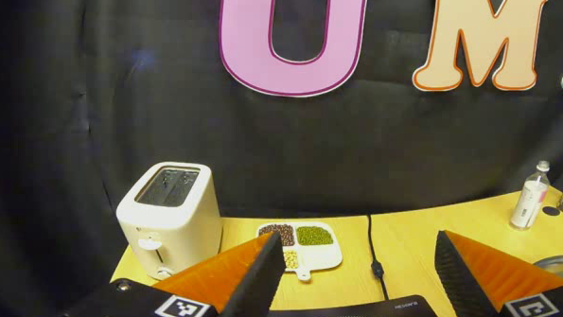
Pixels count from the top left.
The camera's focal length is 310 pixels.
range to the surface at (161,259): 39 cm
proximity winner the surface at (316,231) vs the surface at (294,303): the surface at (294,303)
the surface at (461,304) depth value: 9 cm
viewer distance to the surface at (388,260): 51 cm
